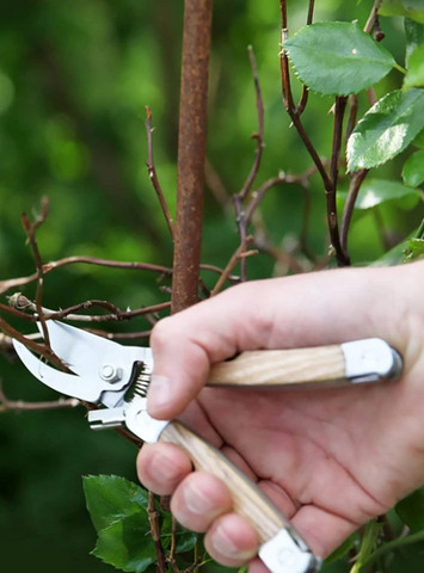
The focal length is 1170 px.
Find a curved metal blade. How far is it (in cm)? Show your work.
Location: (87, 349)
Edges: (40, 331), (143, 358)
Span in pixels = √((143 - 40)² + (358 - 331)²) = 106 px
True span ≈ 4.3 cm
Distance from the camera = focal length · true span / span in pixels = 1170 · 4.3 / 106 = 47.5 cm
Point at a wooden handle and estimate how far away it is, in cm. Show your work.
Location: (281, 368)
Edges: (210, 374), (344, 362)
Span in pixels = √((344 - 210)² + (374 - 362)²) = 135 px
True span ≈ 4.9 cm
Distance from the camera = focal length · true span / span in pixels = 1170 · 4.9 / 135 = 42.5 cm
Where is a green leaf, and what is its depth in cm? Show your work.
Location: (337, 57)
Edges: (283, 48), (392, 67)
Span in pixels = √((392 - 283)² + (67 - 48)²) = 111 px
True span ≈ 4.0 cm
Distance from the camera = focal length · true span / span in pixels = 1170 · 4.0 / 111 = 42.2 cm
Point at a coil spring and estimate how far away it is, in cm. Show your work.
Location: (142, 381)
Edges: (140, 396), (146, 364)
Span in pixels = √((146 - 140)² + (396 - 364)²) = 33 px
True span ≈ 1.3 cm
Distance from the camera = focal length · true span / span in pixels = 1170 · 1.3 / 33 = 46.1 cm
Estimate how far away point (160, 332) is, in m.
0.430
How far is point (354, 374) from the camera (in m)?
0.420
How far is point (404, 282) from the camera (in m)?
0.444
